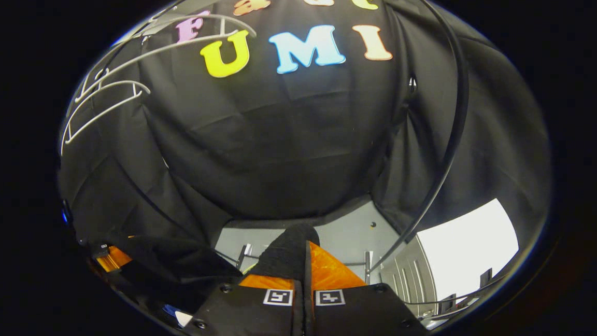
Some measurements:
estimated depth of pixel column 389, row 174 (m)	0.96
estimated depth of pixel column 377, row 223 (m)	1.01
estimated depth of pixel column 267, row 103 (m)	0.74
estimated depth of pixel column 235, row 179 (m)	0.95
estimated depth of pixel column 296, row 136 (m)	0.83
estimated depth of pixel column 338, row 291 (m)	0.06
